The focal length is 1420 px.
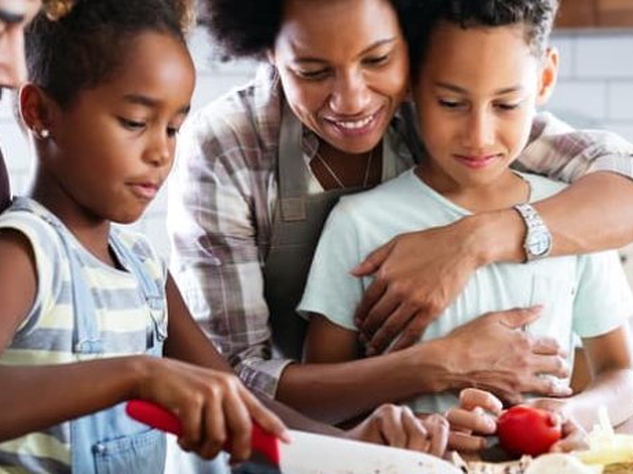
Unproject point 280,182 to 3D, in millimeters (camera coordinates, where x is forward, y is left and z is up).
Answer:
(2048, 52, 78)

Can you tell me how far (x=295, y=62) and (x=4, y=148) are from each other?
162 cm

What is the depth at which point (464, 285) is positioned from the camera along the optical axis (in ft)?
6.35

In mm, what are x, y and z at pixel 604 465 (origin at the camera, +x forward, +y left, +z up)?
(1531, -315, -249)

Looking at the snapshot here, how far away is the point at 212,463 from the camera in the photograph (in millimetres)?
1873

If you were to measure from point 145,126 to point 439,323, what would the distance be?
0.58 m

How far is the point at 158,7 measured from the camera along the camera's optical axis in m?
1.66

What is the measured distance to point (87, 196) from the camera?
1605 millimetres

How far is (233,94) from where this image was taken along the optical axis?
213 centimetres

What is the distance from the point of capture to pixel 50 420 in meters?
1.27

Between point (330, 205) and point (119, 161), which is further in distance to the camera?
point (330, 205)

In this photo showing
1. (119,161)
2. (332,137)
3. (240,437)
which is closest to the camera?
(240,437)

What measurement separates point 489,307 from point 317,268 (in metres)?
0.25

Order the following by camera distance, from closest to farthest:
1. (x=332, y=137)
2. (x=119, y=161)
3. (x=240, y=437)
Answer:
(x=240, y=437) < (x=119, y=161) < (x=332, y=137)

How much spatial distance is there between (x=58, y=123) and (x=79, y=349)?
10.3 inches

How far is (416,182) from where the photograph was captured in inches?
80.9

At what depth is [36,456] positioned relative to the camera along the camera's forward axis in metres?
1.53

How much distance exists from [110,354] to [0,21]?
41 cm

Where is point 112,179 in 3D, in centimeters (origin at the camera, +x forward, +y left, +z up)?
(159, 23, 6)

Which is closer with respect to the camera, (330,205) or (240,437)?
(240,437)

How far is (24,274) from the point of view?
1471mm

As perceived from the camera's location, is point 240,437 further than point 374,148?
No

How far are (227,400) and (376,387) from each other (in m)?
0.65
